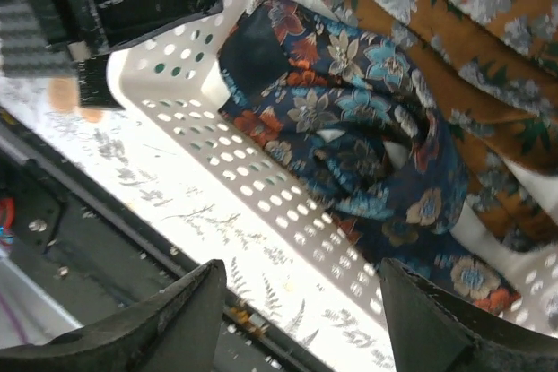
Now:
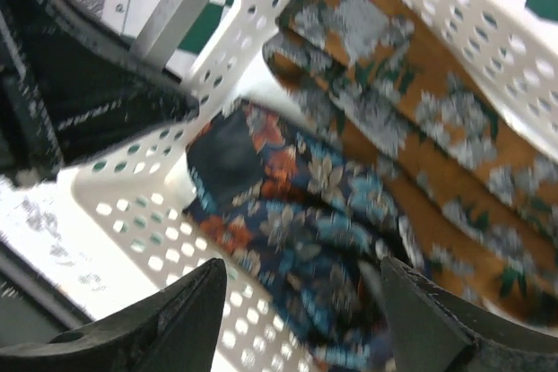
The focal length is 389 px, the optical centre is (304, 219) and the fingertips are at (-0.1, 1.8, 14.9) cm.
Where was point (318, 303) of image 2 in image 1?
[343, 168]
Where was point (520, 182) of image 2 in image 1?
[537, 31]
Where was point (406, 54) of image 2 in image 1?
out of view
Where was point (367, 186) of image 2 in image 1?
[382, 51]
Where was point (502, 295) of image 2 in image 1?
[524, 151]
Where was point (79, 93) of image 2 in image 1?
out of view
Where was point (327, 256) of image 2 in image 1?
[352, 134]
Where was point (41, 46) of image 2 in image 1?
out of view
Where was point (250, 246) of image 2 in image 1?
[281, 136]
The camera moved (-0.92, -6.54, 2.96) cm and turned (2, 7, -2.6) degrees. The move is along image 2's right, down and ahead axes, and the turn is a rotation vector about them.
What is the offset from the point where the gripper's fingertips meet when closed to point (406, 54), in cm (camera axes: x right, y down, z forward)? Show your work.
Match in image 1: out of view, so can't triangulate
Depth ~ 19.8 cm
Right of the camera = (x - centre x) * depth / focal length = (406 - 304) * 19.8 / 389 = 5.2 cm
Down from the camera = (y - centre y) * depth / focal length = (54 - 219) * 19.8 / 389 = -8.4 cm
From the fingertips = (right, down, depth) - fingertips = (5.2, -8.4, 19.8) - (-0.1, 1.8, 14.9) = (5.3, -10.2, 4.9) cm
Would closing now pinch that exact spot? no
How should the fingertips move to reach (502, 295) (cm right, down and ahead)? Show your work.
Match in image 1: (524, 151)
Lens distortion: small
Corrected for the turn = (524, 151) rotated by (-2, -7, 2.6) degrees = (466, 177)
Shift in y = 177 - 295 = -118 px
Pixels from centre = 177 - 219 = -42 px
Depth = (focal length * move down - pixels from centre * move ahead) / shift = (389 * (-6.54) - (-42) * 2.96) / (-118) = (-2544.06 - (-124.32)) / (-118) = -2419.74 / (-118) = 20.5 cm
Right of the camera ~ 10.6 cm
Down from the camera ~ 4.0 cm
From the fingertips = (right, down, depth) - fingertips = (10.6, 4.0, 20.5) - (-0.1, 1.8, 14.9) = (10.7, 2.2, 5.6) cm
Would closing now pinch that exact spot? no
